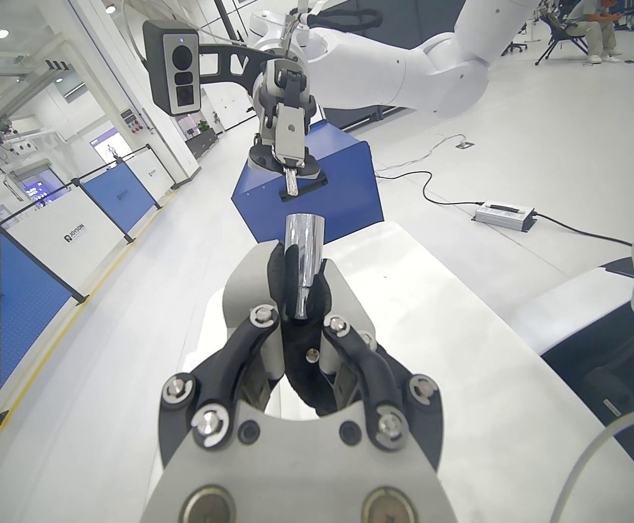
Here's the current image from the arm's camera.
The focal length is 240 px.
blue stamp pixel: not in view
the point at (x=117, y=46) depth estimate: 394 centimetres
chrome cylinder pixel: (x=303, y=258)
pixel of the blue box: (x=317, y=198)
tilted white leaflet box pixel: can't see any tilted white leaflet box
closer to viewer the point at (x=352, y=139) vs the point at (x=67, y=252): the point at (x=352, y=139)
